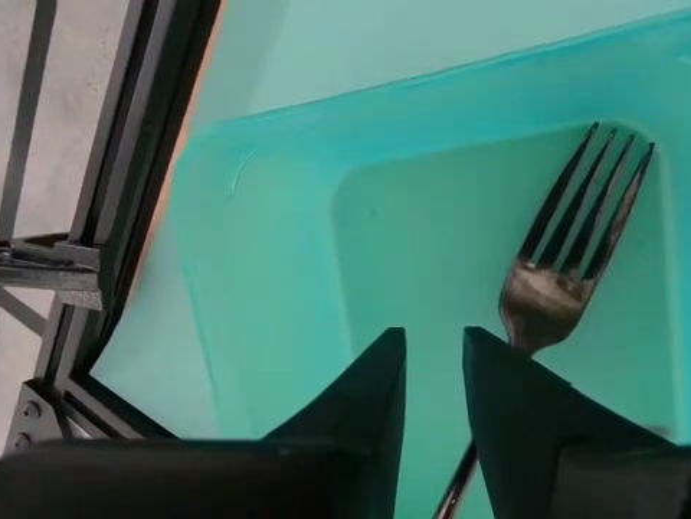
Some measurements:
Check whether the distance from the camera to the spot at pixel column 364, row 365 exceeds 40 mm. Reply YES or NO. YES.
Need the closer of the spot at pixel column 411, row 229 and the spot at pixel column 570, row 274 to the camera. The spot at pixel column 570, row 274.
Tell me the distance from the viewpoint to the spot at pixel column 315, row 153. 171 mm.
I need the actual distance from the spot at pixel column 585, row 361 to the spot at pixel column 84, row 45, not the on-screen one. 1488 mm.
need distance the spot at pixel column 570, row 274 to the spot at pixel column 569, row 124 46 mm.
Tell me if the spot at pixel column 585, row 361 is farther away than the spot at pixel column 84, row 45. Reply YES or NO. NO.
